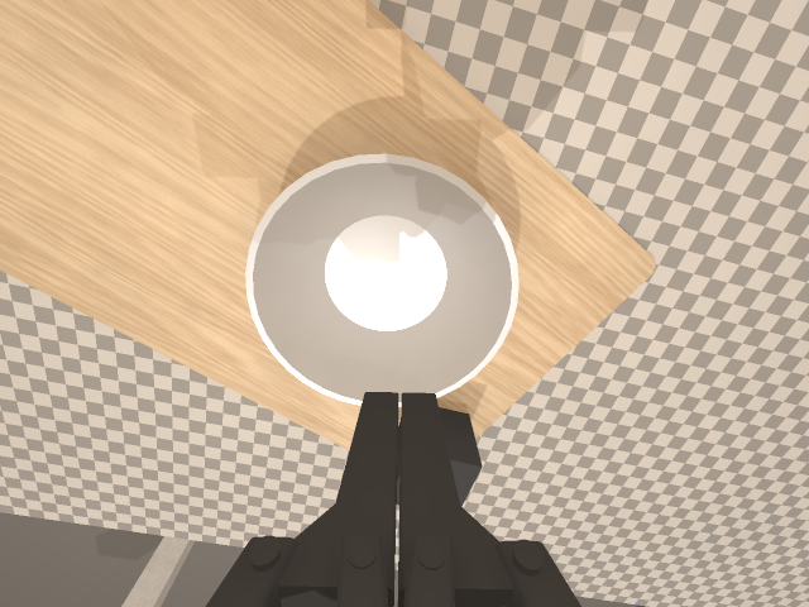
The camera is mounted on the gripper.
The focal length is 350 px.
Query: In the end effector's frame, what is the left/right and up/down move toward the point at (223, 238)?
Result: 8.8 cm to the left; 3.1 cm up
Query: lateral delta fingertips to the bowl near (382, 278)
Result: 1.0 cm to the left
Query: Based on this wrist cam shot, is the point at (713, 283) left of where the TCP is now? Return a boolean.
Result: False
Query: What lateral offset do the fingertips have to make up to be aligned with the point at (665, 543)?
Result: 20.3 cm to the right
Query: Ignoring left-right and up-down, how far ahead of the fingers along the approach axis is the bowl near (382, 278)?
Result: Roughly 8.9 cm
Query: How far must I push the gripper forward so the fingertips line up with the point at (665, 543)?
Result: Roughly 10.0 cm
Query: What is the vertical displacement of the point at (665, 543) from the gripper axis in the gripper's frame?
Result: 20.8 cm down
